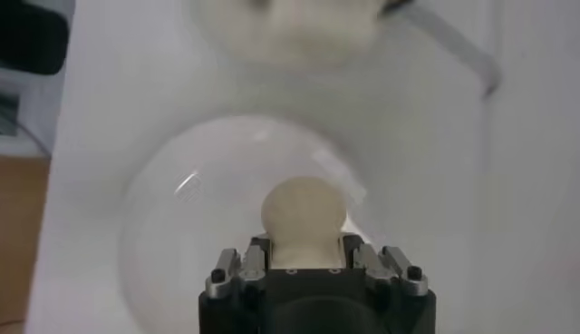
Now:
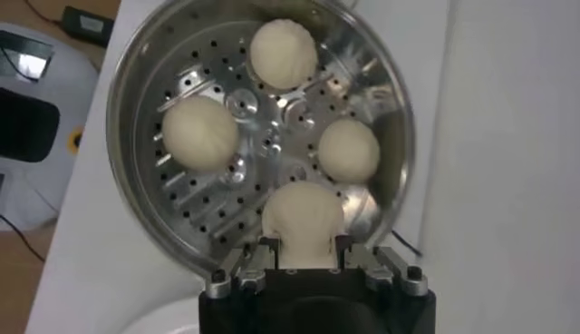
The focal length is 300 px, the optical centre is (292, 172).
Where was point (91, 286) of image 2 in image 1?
[118, 102]
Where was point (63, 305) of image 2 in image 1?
[91, 124]
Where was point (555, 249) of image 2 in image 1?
out of view
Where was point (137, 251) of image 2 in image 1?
[167, 63]
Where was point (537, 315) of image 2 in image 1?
out of view
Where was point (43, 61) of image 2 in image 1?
out of view
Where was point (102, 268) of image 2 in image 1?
[129, 81]
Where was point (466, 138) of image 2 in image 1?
out of view
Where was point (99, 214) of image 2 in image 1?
[117, 18]
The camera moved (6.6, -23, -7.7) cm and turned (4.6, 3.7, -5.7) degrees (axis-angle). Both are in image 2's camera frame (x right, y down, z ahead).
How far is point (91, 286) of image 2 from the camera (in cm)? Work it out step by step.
Match in image 1: (118, 102)
Lens distortion: small
Corrected for the turn = (118, 102) rotated by (-4.6, -3.7, 5.7) degrees = (101, 107)
Disparity in y = 107 - 286 = -179 px
Pixels from centre = 107 - 172 = -65 px
Depth = (focal length · move down - pixels from centre · move ahead) / disparity = (300 · (-23) - (-65) · (-7.7)) / (-179) = (-6900 - 500.5) / (-179) = -7400.5 / (-179) = 41.3 cm
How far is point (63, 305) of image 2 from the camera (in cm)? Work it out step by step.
Match in image 1: (91, 124)
Lens distortion: small
Corrected for the turn = (91, 124) rotated by (-4.6, -3.7, 5.7) degrees = (69, 125)
Disparity in y = 125 - 305 = -180 px
Pixels from centre = 125 - 172 = -47 px
Depth = (focal length · move down - pixels from centre · move ahead) / disparity = (300 · (-23) - (-47) · (-7.7)) / (-180) = (-6900 - 361.9) / (-180) = -7261.9 / (-180) = 40.3 cm
